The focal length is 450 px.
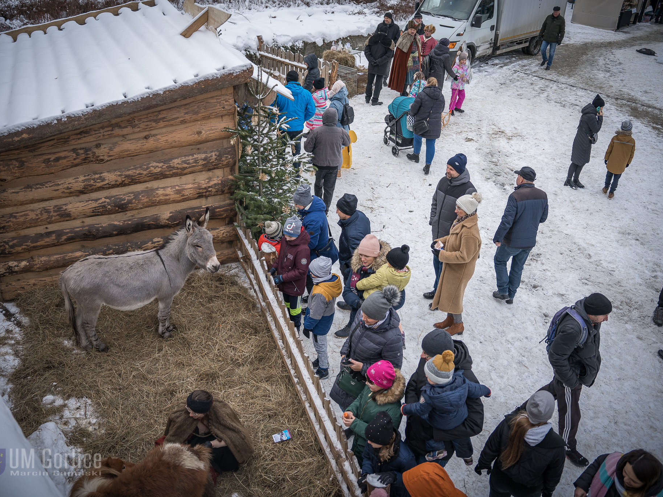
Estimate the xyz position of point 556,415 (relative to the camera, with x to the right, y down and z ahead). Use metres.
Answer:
(2.79, 2.08, 5.58)

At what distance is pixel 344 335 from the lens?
6479mm

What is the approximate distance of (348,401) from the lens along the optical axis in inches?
189

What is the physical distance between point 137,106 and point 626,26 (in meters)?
25.2

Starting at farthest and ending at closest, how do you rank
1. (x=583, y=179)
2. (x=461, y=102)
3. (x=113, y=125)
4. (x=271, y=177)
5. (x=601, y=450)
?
(x=461, y=102) > (x=583, y=179) > (x=271, y=177) > (x=113, y=125) > (x=601, y=450)

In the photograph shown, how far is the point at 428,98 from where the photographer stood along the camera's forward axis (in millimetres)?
9760

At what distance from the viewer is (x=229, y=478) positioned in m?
4.68

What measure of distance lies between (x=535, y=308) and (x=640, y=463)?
3943 millimetres

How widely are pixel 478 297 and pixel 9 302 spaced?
717 cm

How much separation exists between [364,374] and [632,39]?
2272cm

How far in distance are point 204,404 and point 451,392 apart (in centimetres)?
221

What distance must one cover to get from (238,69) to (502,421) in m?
5.37

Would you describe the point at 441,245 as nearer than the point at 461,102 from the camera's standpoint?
Yes

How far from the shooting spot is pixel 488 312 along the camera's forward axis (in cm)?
710

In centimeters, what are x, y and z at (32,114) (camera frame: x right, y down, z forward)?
(-375, -168, 569)

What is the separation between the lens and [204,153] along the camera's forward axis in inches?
271

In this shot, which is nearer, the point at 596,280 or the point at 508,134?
the point at 596,280

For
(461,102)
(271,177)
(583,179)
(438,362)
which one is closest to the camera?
(438,362)

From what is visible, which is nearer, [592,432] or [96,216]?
[592,432]

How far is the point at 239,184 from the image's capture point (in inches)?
281

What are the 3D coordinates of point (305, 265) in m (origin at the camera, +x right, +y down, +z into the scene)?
(-0.34, 0.22, 5.82)

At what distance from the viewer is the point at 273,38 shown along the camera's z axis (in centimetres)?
1614

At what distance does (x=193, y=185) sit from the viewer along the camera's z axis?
7.03 meters
